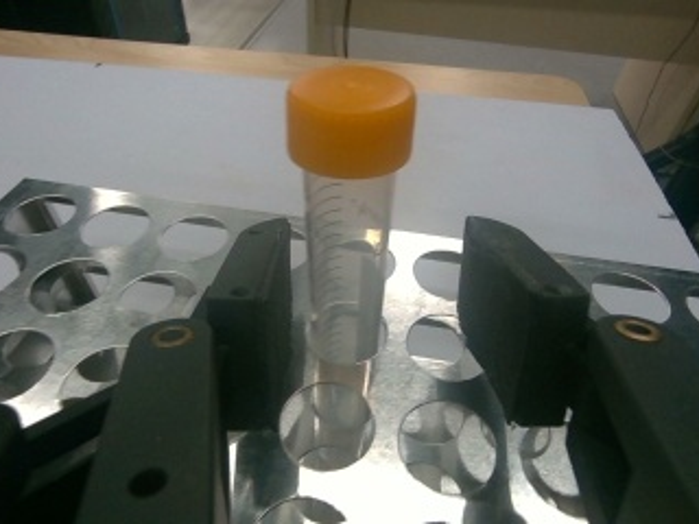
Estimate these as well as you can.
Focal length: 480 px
point (x=376, y=25) vs point (x=374, y=372), which is further away point (x=376, y=25)
Which of point (x=212, y=75) or point (x=621, y=164) is the shorter distance from the camera? point (x=621, y=164)
distance camera point (x=158, y=223)
Answer in meters. 0.133 m
Tell me how far into the scene point (x=453, y=105) sits, measured from the camera. Answer in meters. 0.346 m
Next, the distance between point (x=673, y=62) and point (x=453, y=105). Answer in meters. 1.318 m
How much distance separates the camera from point (x=673, y=62) in meters? 1.295 m
Determine the distance from point (x=374, y=372) to point (x=158, y=223). Answer in meters. 0.076 m
